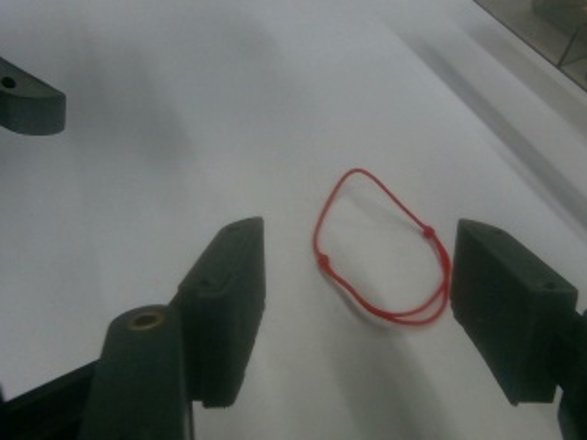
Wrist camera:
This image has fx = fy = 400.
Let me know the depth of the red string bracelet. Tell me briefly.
Estimated at 0.15 m.
